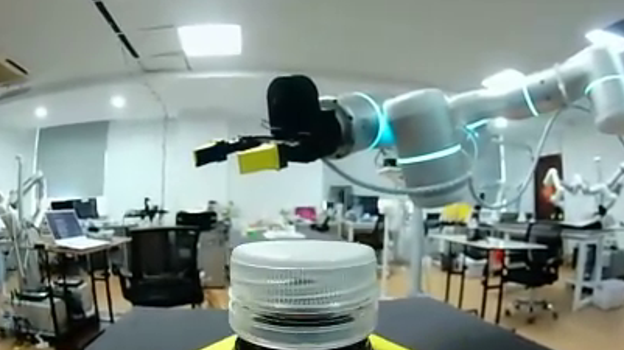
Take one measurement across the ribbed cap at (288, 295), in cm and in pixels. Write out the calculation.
Real size ≈ 4.6 cm
Endpoints: (229, 295), (378, 295)
Apparent size = 378 − 229 = 149 px
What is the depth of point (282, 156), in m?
0.333
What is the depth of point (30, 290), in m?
1.715
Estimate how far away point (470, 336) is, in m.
0.472
